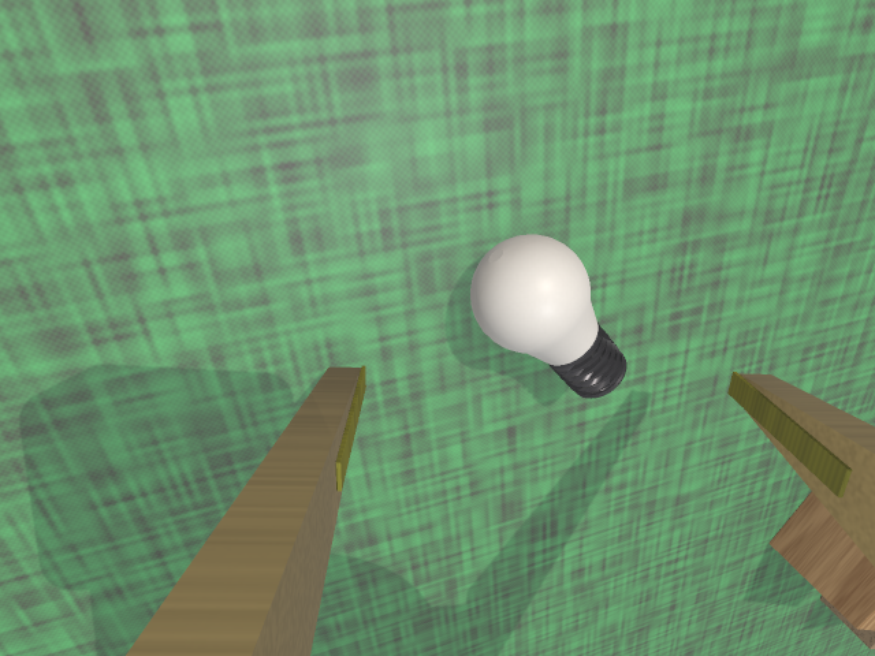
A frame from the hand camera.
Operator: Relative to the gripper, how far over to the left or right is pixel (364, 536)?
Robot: left by 1.7 inches
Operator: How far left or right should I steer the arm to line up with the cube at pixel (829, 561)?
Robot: right by 4.2 inches
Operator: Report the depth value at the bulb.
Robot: approximately 3.9 inches
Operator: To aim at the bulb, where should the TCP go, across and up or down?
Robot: left by 0.2 inches and up by 0.7 inches
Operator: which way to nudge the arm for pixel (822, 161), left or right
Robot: right
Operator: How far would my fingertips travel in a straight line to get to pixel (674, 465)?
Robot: approximately 3.0 inches
